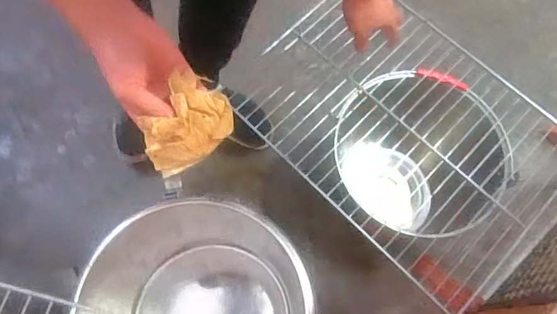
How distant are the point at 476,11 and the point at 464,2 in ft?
0.135

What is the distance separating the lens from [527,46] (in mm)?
1253

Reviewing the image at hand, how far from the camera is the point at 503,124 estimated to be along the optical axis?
2.661ft

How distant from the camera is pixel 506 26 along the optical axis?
128.3cm

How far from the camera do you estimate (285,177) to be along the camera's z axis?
1042 millimetres

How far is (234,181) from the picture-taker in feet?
3.369

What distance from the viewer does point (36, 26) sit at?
1144mm

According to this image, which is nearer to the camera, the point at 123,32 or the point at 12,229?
the point at 123,32

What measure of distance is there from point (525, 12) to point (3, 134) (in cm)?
141.6

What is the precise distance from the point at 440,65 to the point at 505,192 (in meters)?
0.262

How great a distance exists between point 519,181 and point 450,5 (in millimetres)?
741

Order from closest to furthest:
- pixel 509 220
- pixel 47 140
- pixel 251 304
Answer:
pixel 509 220
pixel 47 140
pixel 251 304

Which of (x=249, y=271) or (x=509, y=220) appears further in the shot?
(x=249, y=271)

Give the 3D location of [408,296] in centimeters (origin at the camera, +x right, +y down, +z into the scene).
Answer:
(27.2, 29.0, 94.1)

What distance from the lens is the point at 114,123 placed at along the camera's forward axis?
1011 mm

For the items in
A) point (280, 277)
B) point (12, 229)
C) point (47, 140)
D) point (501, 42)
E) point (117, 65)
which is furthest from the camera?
point (501, 42)

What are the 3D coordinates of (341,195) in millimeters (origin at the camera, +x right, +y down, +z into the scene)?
(105, 65, 755)

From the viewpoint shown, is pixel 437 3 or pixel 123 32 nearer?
pixel 123 32

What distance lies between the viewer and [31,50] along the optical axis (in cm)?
113.2

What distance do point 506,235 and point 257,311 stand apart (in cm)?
99.7

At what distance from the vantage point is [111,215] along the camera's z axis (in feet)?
3.297

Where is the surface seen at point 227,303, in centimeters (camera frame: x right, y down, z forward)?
(-16.3, 46.5, 142.8)

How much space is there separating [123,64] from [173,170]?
122 mm
